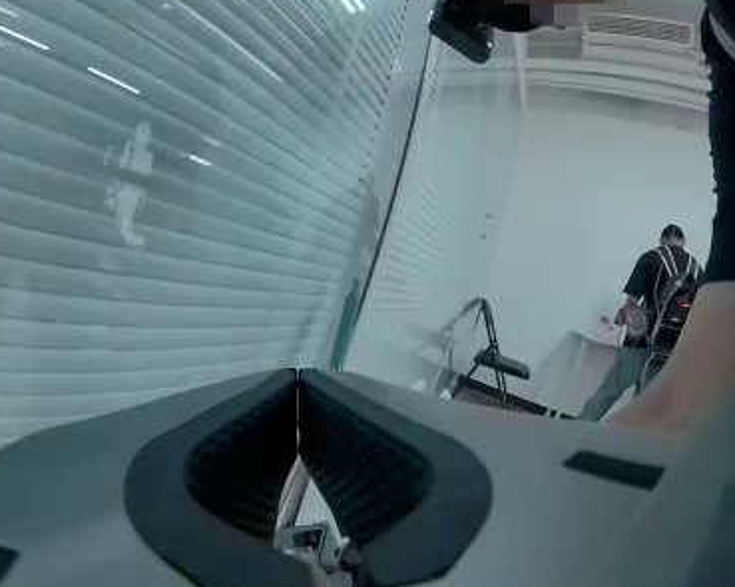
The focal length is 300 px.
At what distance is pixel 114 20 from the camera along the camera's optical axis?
0.091 meters

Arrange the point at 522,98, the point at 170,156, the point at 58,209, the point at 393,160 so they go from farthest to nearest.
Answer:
the point at 522,98 → the point at 393,160 → the point at 170,156 → the point at 58,209

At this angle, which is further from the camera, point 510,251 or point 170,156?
point 510,251

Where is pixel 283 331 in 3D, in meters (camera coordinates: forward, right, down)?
(0.370, -0.102, 0.050)

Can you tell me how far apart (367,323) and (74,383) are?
467 millimetres

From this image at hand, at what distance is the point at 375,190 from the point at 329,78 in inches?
7.45

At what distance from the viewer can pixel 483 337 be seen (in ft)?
7.589

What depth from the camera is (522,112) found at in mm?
2179

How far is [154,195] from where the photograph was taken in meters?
0.171

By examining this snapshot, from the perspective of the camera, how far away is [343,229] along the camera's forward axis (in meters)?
0.406

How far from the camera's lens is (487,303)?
2.191 m

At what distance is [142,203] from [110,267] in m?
0.052

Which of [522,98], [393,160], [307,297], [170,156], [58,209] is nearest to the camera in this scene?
[58,209]

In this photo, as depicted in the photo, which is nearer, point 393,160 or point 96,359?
point 96,359

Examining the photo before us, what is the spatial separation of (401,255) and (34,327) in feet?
1.871

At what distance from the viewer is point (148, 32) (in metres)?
0.113

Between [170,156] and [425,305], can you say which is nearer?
[170,156]

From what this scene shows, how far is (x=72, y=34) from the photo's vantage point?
0.076m

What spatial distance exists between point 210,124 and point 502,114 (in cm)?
157.4

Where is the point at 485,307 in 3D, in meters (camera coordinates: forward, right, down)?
(2.179, 0.831, 0.113)

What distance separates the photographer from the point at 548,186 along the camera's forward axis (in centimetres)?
222.0

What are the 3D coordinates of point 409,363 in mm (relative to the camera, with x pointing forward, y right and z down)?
(976, 132, 218)

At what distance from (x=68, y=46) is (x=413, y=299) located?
30.06 inches
